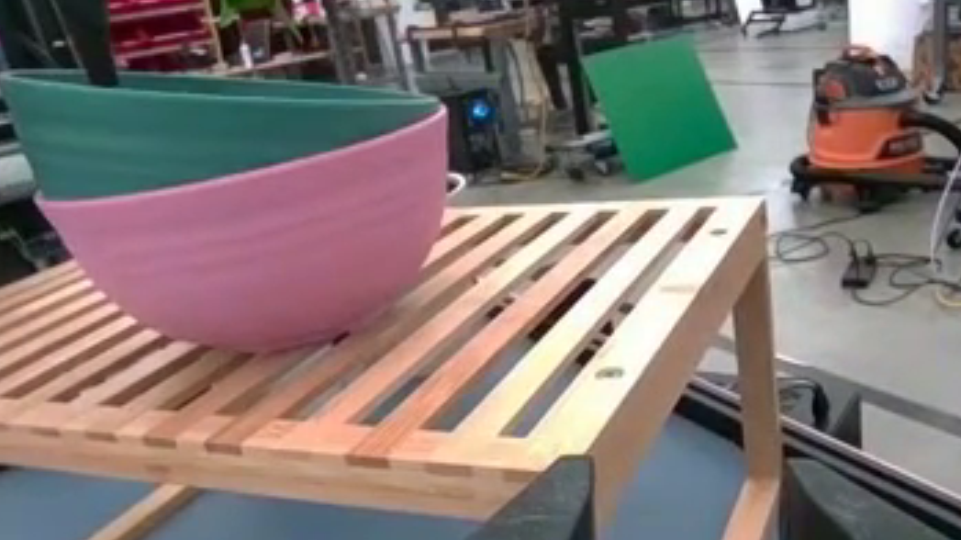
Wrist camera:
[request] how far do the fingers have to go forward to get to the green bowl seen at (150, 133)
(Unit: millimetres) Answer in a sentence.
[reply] Only counting the approach direction, the green bowl seen at (150, 133) is forward of the fingertip plane by 204 millimetres.
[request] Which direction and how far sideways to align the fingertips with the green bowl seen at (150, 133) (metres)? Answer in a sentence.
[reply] The lateral shift required before the jaws line up with the green bowl seen at (150, 133) is 0.163 metres left.
